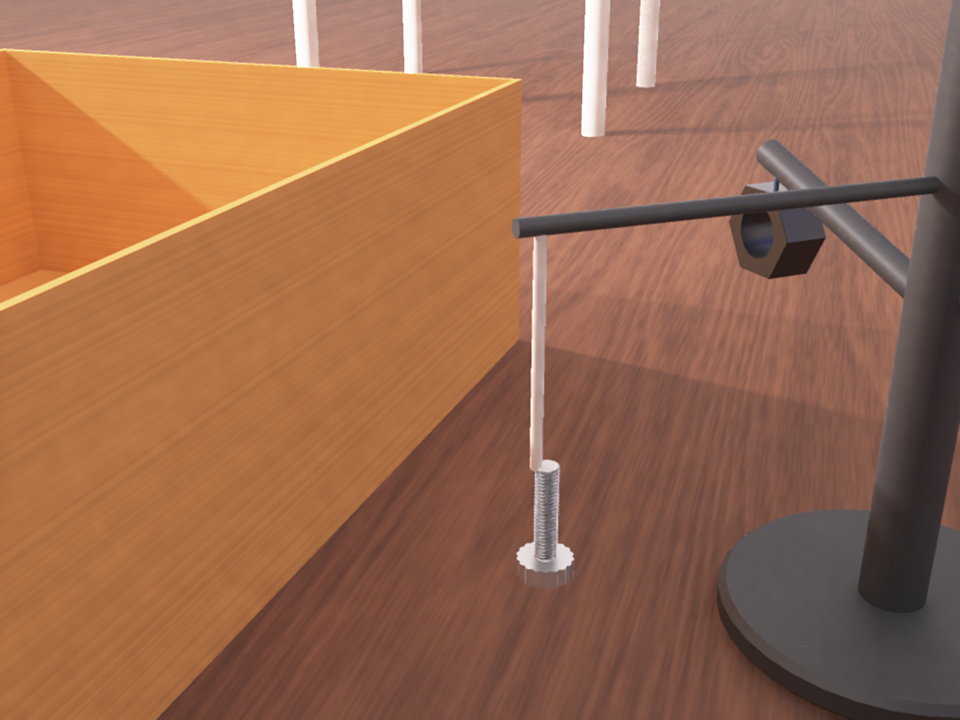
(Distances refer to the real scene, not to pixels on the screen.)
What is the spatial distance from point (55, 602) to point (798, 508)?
0.343 metres

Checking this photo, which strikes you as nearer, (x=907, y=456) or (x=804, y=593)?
(x=907, y=456)

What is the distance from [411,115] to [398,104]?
1.1 cm

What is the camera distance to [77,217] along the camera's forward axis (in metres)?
0.822

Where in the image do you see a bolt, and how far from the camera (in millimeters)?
(545, 552), 360 millimeters

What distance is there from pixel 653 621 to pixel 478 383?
246 millimetres

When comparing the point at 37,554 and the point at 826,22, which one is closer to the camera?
the point at 37,554

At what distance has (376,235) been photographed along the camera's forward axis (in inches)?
19.87

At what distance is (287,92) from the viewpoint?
716 millimetres

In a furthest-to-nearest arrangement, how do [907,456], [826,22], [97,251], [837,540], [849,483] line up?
[826,22] → [97,251] → [849,483] → [837,540] → [907,456]

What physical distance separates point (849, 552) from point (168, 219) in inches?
21.09

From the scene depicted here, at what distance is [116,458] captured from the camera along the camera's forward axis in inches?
13.84

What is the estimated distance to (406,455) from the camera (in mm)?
575

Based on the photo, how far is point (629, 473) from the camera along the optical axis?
55.9 cm

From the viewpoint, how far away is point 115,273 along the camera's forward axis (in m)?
0.338

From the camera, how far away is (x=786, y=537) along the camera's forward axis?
1.566 ft

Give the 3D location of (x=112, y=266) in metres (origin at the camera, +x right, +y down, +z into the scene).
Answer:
(-0.113, -0.029, 0.336)

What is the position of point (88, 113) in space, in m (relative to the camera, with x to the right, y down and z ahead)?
(-0.281, -0.177, 0.782)
